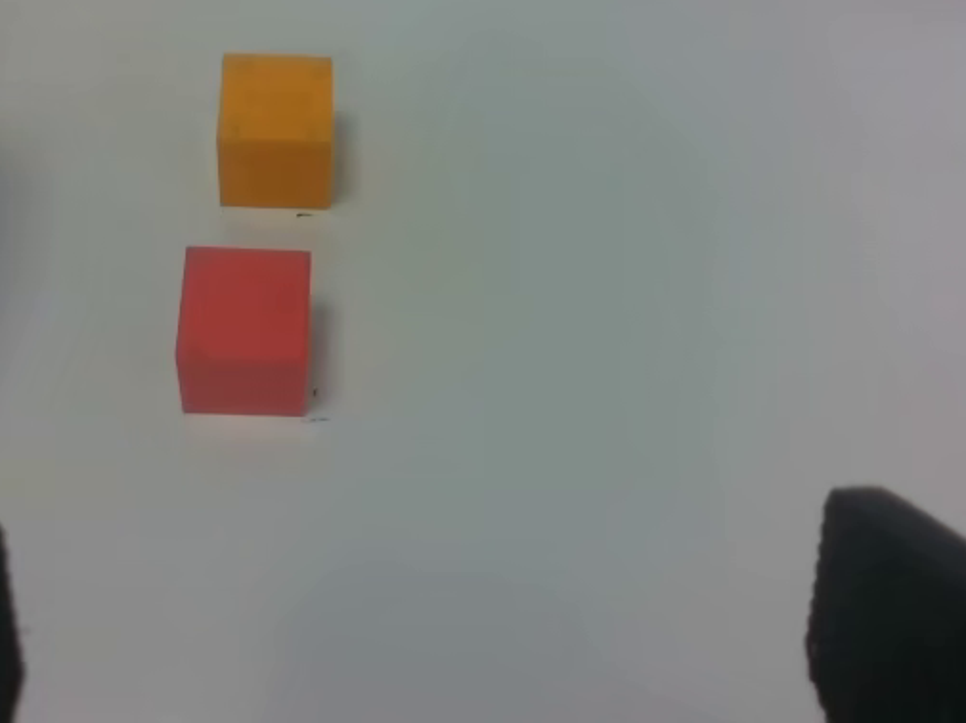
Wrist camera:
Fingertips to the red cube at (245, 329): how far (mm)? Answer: I'd put it at 245 mm.
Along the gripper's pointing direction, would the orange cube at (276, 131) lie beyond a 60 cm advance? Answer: no
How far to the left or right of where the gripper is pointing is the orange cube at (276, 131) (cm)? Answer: Best guess: 2.5 cm left.
